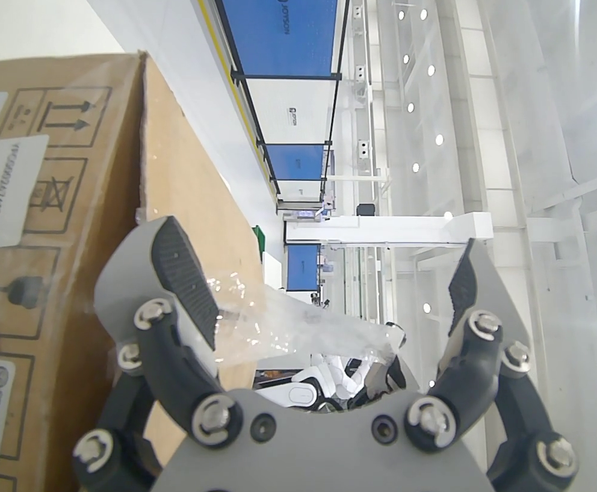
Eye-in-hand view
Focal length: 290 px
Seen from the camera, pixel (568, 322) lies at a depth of 143 inches.
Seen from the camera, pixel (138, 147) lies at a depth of 5 inches.
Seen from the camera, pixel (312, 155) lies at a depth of 169 inches.
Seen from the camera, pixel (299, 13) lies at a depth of 84 inches.
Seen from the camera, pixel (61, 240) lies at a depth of 4 inches.
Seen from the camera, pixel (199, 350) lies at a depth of 3 inches.
